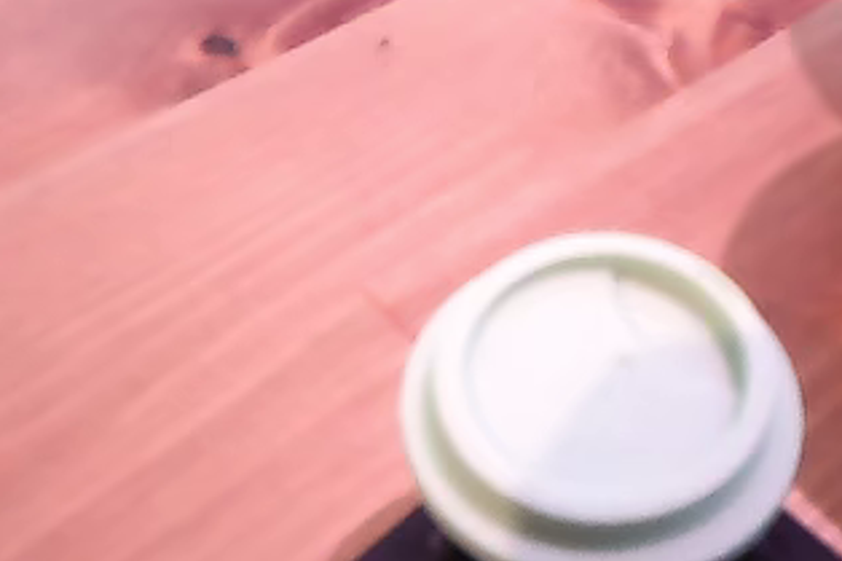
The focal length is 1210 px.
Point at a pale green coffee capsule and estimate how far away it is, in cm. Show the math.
Pixel: (599, 444)
Opposite edges: (451, 537), (780, 345)
Size in the image = √((780 − 451)² + (537 − 345)²) = 381 px
Actual size ≈ 3.3 cm
Depth = focal length × actual size / size in the image = 1210 × 3.3 / 381 = 10.5 cm
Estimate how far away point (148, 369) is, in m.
0.156
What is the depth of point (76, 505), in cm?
14.3
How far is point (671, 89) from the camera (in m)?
0.195
